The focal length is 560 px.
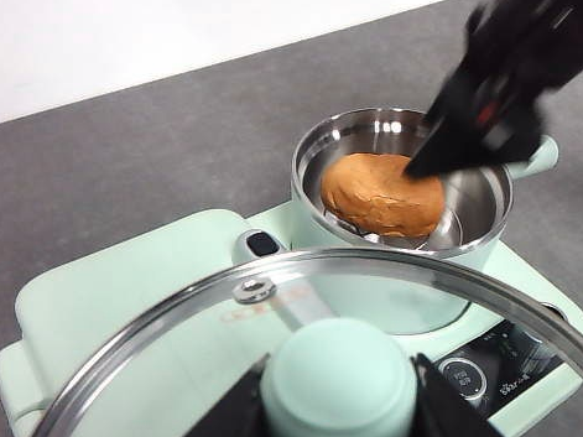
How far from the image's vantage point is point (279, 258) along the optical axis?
18.2 centimetres

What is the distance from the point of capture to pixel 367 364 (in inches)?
4.03

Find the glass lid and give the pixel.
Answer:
(306, 316)

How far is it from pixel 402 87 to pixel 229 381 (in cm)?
51.5

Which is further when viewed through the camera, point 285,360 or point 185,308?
point 185,308

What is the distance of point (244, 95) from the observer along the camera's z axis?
0.704 metres

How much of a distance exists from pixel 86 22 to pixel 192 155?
0.595 ft

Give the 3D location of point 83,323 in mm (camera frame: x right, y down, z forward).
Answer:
(-129, 66, 363)

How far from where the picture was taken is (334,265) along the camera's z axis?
0.612 ft

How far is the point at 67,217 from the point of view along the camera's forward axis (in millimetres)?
550

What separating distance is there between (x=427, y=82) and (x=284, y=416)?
70.5 cm

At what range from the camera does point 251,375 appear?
0.365ft

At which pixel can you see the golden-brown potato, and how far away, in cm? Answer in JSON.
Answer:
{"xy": [383, 194], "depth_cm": 38.9}

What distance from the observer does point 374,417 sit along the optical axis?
0.093 metres

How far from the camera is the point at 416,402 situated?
96mm

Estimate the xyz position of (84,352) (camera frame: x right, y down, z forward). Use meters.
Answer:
(-0.123, 0.081, 0.348)

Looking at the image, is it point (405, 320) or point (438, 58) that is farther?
point (438, 58)

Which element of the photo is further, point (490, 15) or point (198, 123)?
point (198, 123)

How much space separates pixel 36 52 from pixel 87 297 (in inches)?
14.29
